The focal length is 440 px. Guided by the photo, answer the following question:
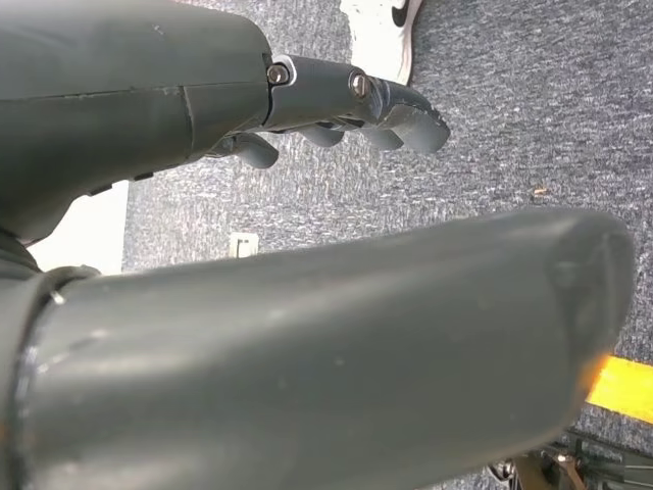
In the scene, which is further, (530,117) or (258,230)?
(258,230)

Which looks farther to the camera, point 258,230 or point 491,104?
point 258,230

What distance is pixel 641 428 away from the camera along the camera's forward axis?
326 mm

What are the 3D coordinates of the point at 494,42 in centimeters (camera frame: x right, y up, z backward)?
(14.7, 17.8, -39.4)

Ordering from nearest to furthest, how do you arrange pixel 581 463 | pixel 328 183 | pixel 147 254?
1. pixel 581 463
2. pixel 328 183
3. pixel 147 254

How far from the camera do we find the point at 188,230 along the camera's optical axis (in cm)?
72.4

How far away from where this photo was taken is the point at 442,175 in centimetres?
42.8

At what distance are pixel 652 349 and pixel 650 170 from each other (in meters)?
0.128

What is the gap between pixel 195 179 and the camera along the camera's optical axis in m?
0.710

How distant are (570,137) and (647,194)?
0.226 ft

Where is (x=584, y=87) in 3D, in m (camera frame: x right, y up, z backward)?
(0.199, 0.122, -0.350)

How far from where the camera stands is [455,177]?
0.420 meters

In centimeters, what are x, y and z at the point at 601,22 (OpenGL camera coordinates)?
(20.7, 16.8, -34.2)

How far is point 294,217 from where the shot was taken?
0.558 metres

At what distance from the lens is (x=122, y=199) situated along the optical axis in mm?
858

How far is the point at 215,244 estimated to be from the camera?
671 mm

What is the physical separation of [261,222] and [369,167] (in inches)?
7.32

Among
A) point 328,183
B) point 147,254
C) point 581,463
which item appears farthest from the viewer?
point 147,254

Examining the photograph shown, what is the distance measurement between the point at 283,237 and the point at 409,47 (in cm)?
26.5

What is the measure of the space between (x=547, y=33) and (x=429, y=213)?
0.178 m

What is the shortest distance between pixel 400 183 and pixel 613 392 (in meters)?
0.253

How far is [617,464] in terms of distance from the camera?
1.060 ft

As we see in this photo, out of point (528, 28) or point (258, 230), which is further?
point (258, 230)
